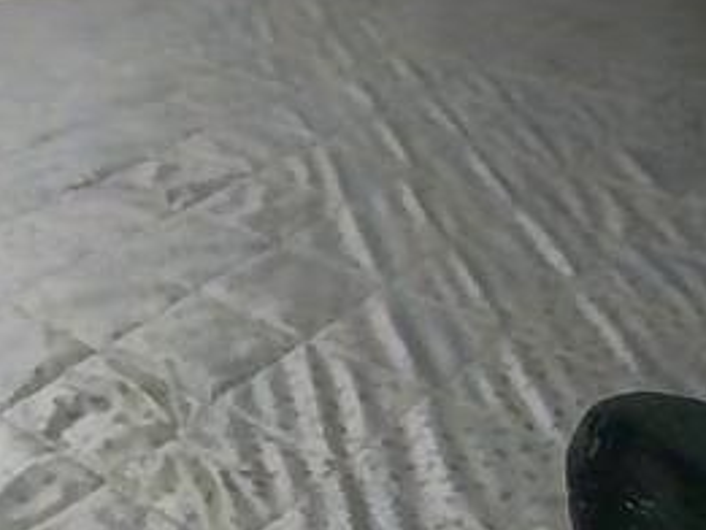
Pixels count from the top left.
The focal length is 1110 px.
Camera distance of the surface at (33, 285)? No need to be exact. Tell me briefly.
76 centimetres from the camera.
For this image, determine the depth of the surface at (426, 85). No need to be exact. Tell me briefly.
Looks like 111 centimetres.
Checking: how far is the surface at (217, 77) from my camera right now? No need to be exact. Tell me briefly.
Estimated at 110 centimetres.
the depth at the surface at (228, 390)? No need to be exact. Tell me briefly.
67 centimetres, roughly.
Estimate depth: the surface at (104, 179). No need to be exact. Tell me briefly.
Somewhere near 90 centimetres.
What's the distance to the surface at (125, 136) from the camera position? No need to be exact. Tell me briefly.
Depth: 97 centimetres.
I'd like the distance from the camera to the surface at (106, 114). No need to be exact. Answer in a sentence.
The camera is 101 centimetres from the surface at (106, 114).
